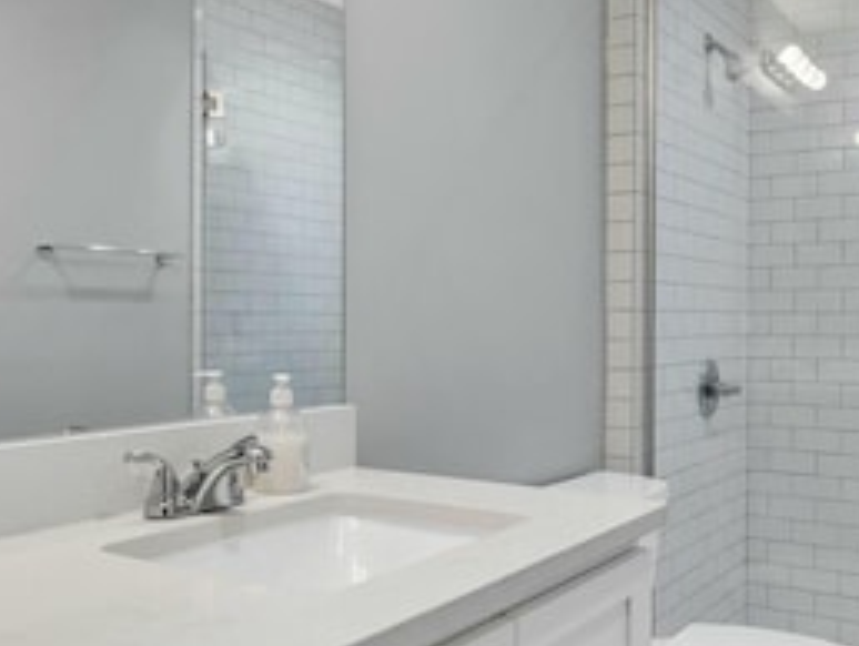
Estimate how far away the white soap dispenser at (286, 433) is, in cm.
148.6
